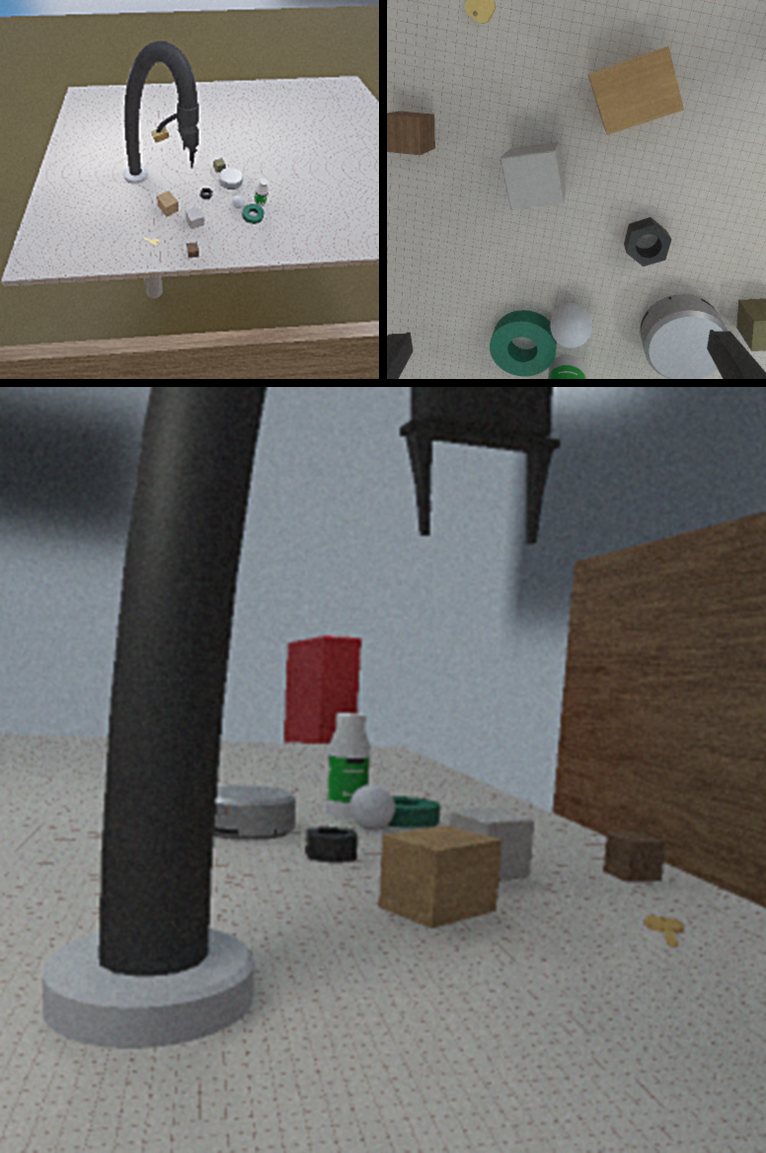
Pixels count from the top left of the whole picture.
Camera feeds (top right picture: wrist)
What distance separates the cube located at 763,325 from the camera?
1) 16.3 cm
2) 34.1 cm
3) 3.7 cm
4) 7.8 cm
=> 2
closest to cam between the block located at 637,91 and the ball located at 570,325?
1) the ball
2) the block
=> 2
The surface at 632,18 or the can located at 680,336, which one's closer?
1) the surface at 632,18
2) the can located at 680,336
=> 1
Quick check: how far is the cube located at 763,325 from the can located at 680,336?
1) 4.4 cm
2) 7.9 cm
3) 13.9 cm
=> 2
